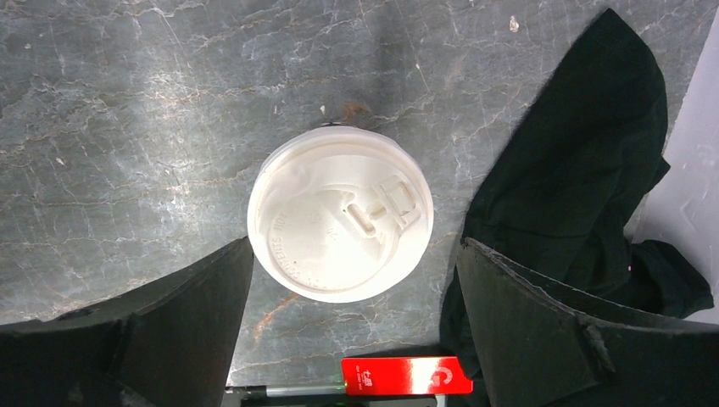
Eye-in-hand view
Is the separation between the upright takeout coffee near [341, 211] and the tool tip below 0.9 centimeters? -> no
